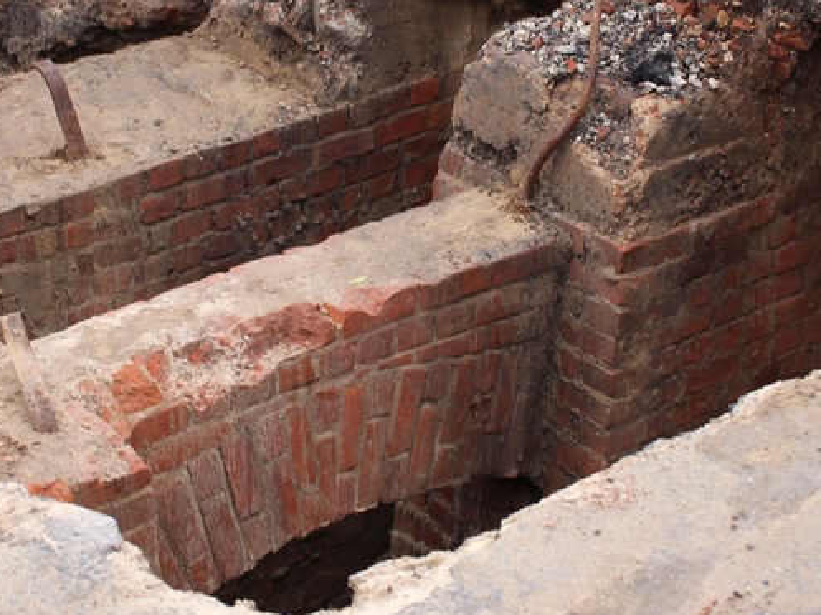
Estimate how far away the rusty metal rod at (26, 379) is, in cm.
323.0
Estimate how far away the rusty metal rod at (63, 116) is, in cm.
458.6
